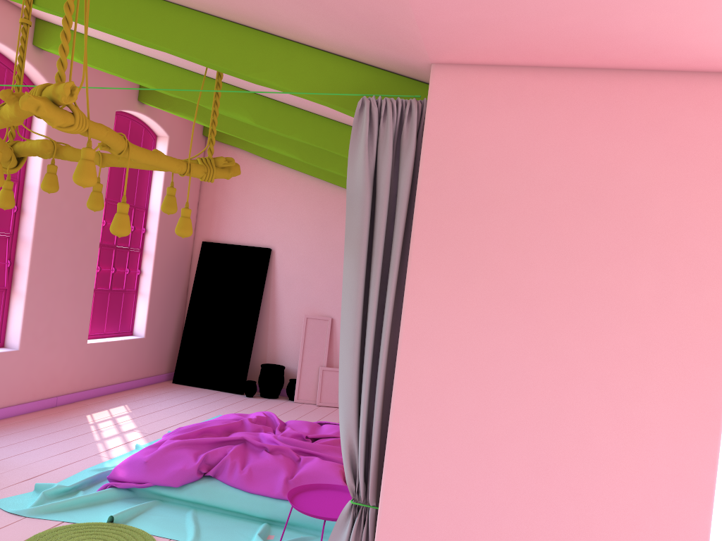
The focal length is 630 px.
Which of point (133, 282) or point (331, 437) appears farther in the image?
point (133, 282)

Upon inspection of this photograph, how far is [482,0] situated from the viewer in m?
2.29

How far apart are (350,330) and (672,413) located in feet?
4.90

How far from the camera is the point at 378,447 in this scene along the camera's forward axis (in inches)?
120

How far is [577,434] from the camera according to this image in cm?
277

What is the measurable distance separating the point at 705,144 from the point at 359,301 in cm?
169

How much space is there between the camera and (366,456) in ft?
10.5

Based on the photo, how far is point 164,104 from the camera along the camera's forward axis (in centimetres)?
801

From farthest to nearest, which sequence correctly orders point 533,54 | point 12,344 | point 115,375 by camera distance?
1. point 115,375
2. point 12,344
3. point 533,54

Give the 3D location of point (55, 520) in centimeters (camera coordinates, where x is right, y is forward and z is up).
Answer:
(-207, 424, -165)

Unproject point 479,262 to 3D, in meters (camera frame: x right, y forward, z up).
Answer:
(0.55, 2.89, 0.07)

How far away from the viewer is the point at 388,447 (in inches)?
117

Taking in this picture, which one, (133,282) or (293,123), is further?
(133,282)

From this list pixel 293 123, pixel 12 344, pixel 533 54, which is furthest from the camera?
pixel 12 344

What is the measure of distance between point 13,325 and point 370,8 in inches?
227

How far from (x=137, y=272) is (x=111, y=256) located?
66cm

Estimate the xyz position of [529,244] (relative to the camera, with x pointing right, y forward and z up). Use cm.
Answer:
(77, 285, 15)

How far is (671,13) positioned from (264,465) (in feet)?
13.1

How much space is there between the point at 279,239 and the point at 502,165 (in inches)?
273

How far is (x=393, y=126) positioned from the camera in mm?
3091

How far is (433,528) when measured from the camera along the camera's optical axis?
9.52ft

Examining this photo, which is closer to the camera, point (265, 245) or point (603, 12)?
point (603, 12)

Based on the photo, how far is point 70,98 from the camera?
2539 millimetres
